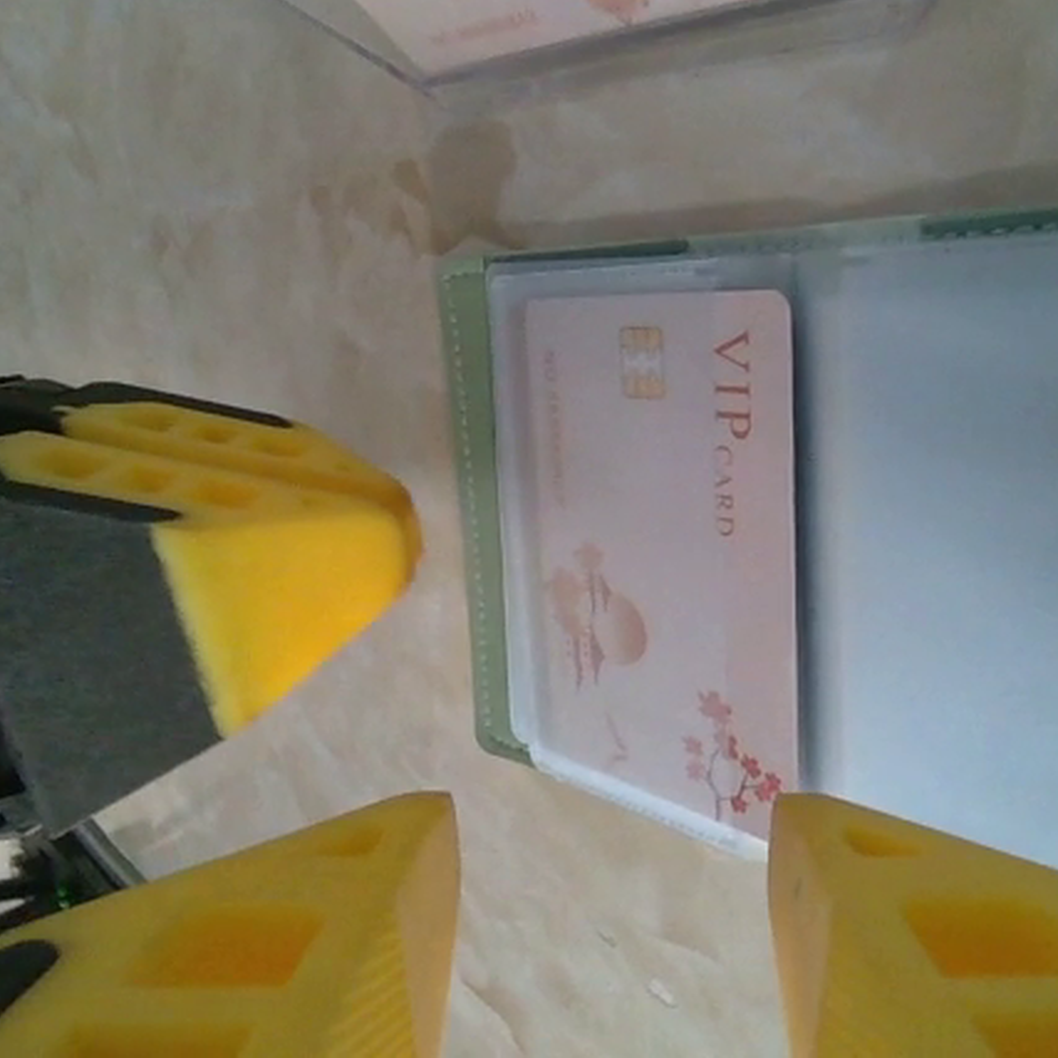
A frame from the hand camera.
- From the image, estimate how long the pale pinkish-white card at 655,390 really is. In mm, please.
- 87 millimetres.
- the depth at the pale pinkish-white card at 655,390 in mm?
- 156 millimetres.
